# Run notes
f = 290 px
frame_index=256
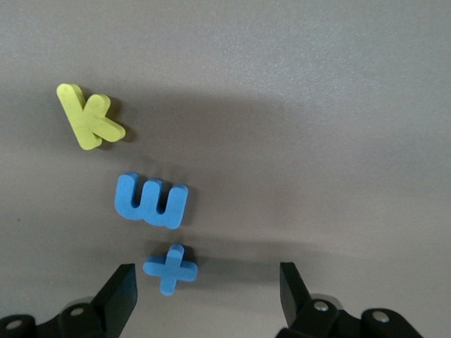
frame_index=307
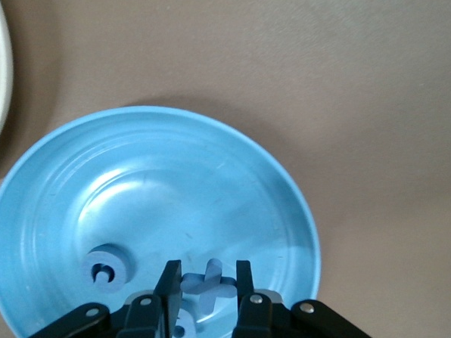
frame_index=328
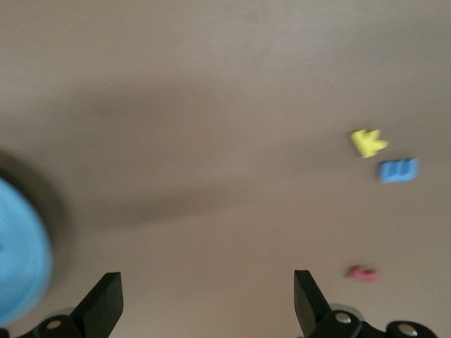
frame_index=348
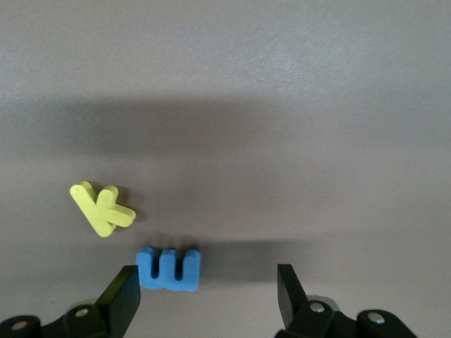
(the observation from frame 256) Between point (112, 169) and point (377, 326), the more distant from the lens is point (112, 169).
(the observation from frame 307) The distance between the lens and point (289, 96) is 17.6cm.
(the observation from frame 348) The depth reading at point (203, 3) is 14.1cm.
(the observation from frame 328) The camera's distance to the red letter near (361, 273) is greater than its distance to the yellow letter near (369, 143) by 6.2cm.
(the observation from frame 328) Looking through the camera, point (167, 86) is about 27.0cm away.
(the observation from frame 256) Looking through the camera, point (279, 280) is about 16.8cm away.
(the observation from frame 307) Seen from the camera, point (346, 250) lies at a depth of 20.0cm.
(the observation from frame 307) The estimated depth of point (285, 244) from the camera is 18.7cm.
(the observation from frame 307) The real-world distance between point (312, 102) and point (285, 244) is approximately 9.1cm.
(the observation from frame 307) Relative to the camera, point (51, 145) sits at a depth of 16.0cm.
